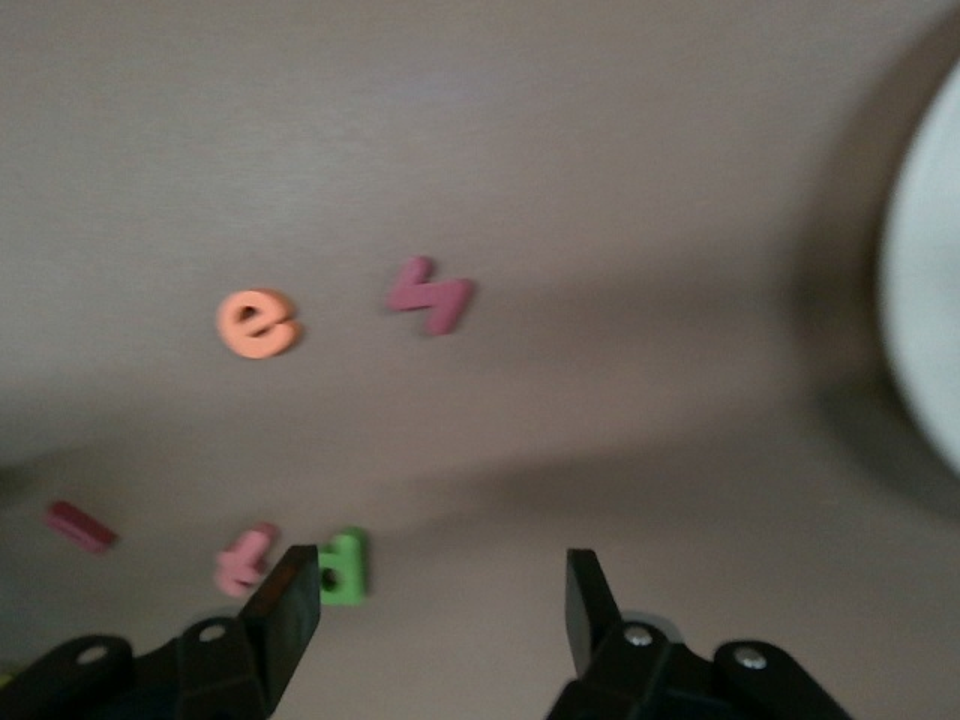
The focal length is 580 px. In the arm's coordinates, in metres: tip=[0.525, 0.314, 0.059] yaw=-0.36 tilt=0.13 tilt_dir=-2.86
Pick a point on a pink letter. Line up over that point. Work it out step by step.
Pink letter: pixel (246, 558)
Going straight down, the gripper lands at: (472, 481)
Offset right in the picture ≈ -0.093 m
Offset up in the picture ≈ -0.033 m
Picture right, in the arm's axes = (cos(yaw), sin(yaw)) = (cos(-0.36), sin(-0.36)) = (0.936, -0.352)
Picture up, in the arm's axes = (-sin(yaw), cos(yaw)) = (0.352, 0.936)
Move = offset right * picture right + offset up * picture up = -0.093 * (0.936, -0.352) + (-0.033) * (0.352, 0.936) = (-0.099, 0.002) m
Target = tip + move = (0.525, 0.314) + (-0.099, 0.002) = (0.426, 0.316) m
Length of the move = sqrt((-0.099)^2 + 0.002^2) = 0.099 m
Lined up to begin with (within 0.02 m)? 0.099 >= 0.02, so no
